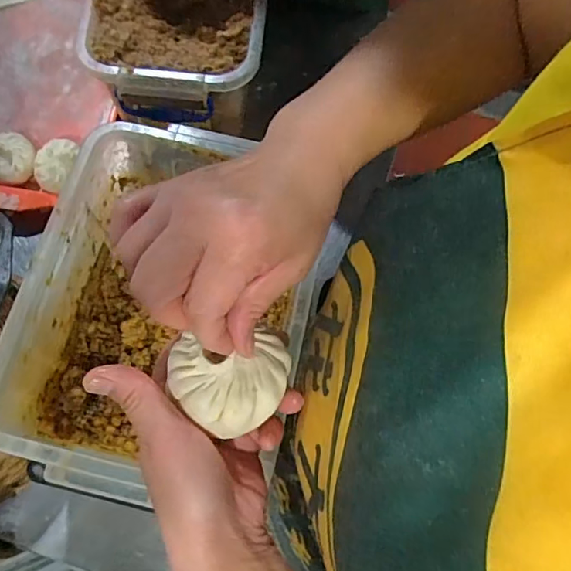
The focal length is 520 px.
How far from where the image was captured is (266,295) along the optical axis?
270mm

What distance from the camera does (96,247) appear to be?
1.619 ft

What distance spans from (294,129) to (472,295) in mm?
138

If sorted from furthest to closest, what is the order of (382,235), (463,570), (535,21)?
1. (535,21)
2. (382,235)
3. (463,570)

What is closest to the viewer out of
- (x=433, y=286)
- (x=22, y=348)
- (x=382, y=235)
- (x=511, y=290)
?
(x=511, y=290)

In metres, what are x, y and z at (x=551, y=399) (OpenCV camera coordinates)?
(0.083, 0.036, 0.168)

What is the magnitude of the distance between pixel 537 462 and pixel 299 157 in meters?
0.183

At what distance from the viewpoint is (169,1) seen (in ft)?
2.024

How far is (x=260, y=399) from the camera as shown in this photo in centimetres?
27.7

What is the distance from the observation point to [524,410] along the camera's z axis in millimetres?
173

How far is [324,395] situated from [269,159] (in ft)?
0.409

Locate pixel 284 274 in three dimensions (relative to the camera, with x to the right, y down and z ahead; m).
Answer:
(-0.001, -0.006, 0.269)

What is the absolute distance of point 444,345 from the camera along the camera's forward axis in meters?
0.206

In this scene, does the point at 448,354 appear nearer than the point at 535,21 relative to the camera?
Yes

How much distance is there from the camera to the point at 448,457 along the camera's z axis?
186mm

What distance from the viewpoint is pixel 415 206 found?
0.244 meters

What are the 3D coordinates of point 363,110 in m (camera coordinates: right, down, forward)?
(0.044, -0.100, 0.299)

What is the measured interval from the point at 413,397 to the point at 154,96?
0.429 m

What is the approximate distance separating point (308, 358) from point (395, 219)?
3.80 inches

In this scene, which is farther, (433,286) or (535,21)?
(535,21)

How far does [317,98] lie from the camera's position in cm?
30.0

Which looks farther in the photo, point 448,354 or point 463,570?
point 448,354

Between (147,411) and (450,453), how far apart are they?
146mm
